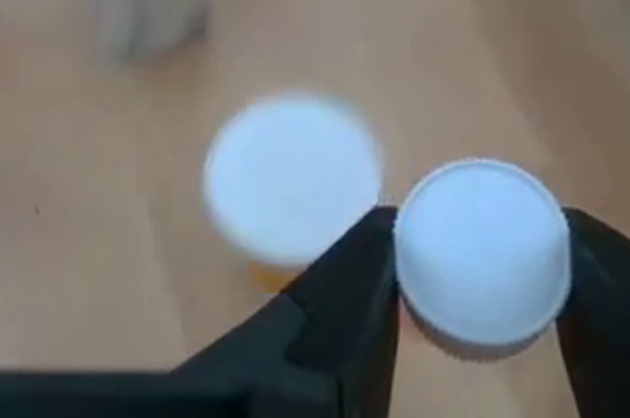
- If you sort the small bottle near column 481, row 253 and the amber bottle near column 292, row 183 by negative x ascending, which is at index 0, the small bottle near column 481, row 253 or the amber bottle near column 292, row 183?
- The small bottle
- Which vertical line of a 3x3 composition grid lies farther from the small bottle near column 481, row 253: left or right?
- Left
